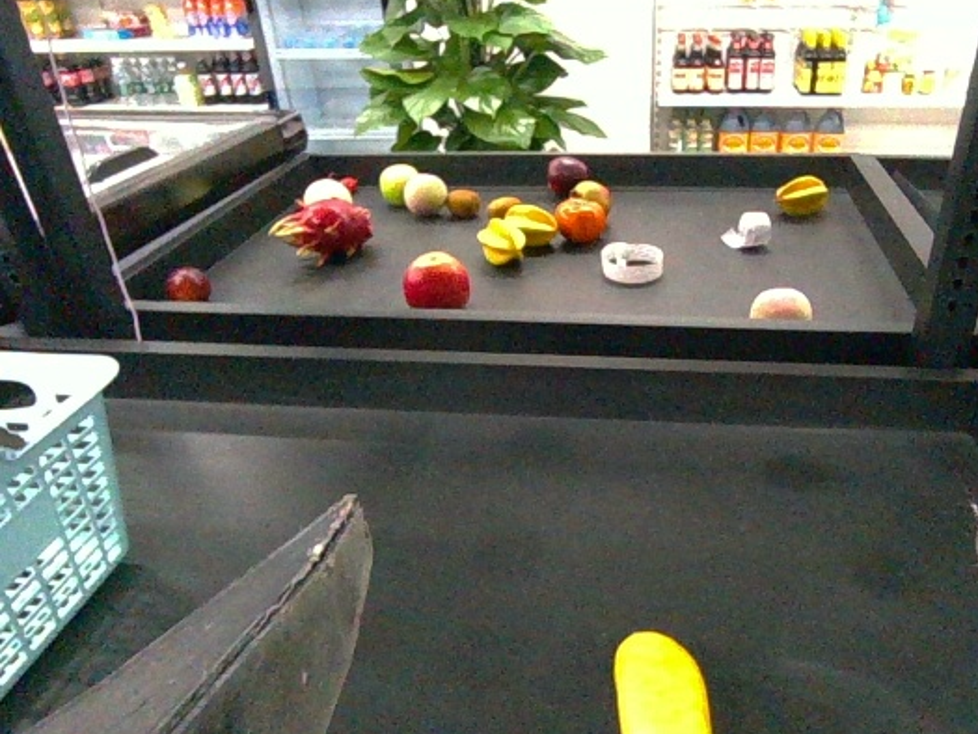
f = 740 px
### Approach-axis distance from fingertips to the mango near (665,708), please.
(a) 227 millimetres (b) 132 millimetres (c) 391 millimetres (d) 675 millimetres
a

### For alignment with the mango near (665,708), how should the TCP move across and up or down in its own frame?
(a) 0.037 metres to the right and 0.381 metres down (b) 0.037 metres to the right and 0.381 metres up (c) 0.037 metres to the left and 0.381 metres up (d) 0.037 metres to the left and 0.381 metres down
a

